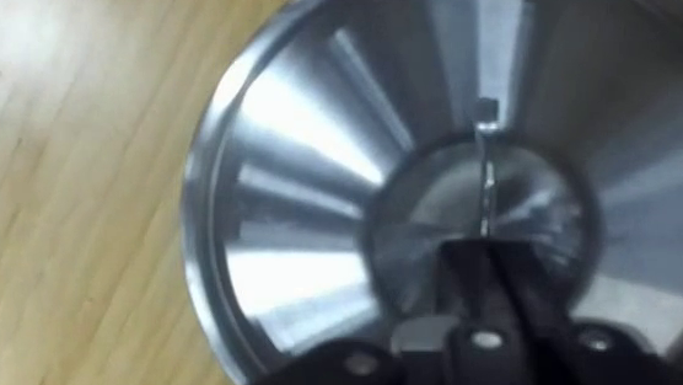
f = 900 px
The range from the camera to the point at [256, 364] is 19.7 centimeters.
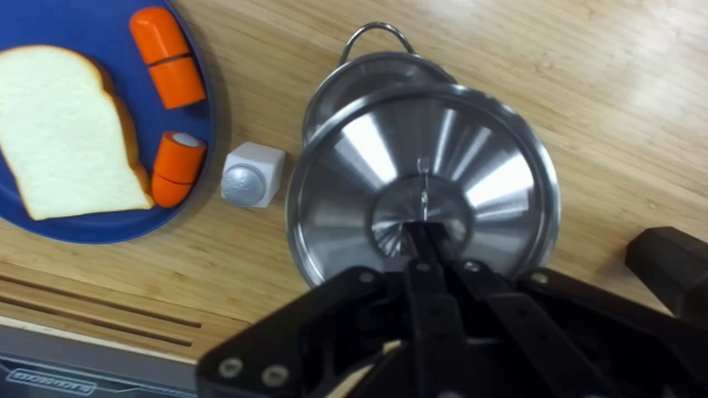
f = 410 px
The range from the camera to the point at [39, 266] is 39.2 centimeters.
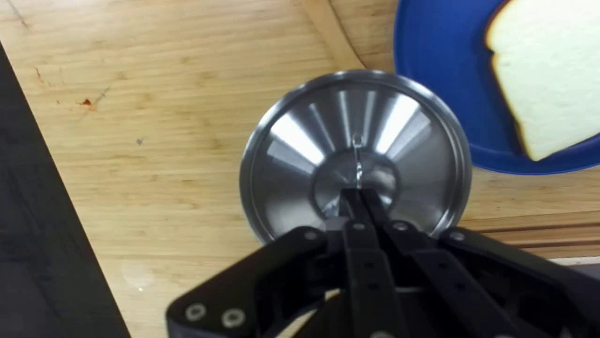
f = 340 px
The range from the camera to the point at [341, 124] is 17.1 centimeters.
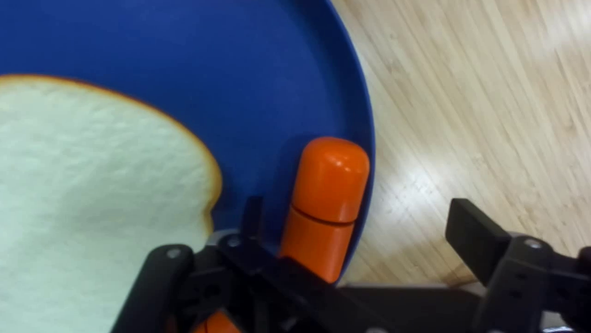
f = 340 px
The range from the camera to the point at [75, 51] is 13.9 centimeters.
